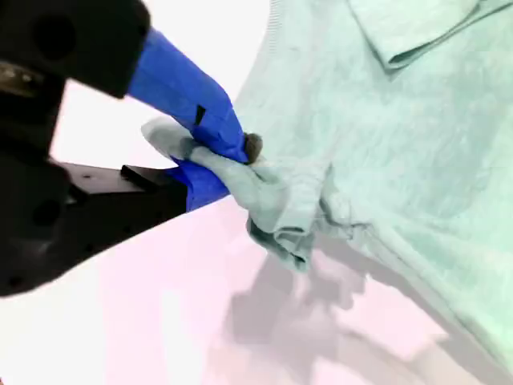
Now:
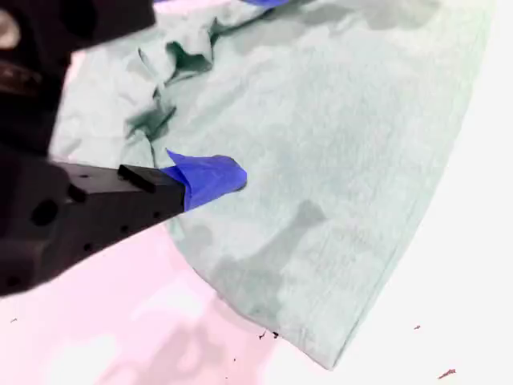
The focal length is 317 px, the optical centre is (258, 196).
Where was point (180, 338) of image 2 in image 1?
out of view
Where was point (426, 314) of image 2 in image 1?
out of view
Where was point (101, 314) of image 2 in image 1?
out of view
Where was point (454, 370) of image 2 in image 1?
out of view
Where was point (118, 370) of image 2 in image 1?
out of view
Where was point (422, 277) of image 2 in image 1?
out of view
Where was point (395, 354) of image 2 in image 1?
out of view
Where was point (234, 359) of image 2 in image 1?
out of view
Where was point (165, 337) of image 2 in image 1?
out of view
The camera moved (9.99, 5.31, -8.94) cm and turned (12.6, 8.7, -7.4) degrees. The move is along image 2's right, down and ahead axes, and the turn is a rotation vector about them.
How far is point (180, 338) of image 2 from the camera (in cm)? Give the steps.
In image 1: out of view, so can't triangulate
Depth by eye ≈ 13.8 cm
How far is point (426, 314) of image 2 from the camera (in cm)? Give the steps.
In image 1: out of view, so can't triangulate
Depth by eye ≈ 11.3 cm
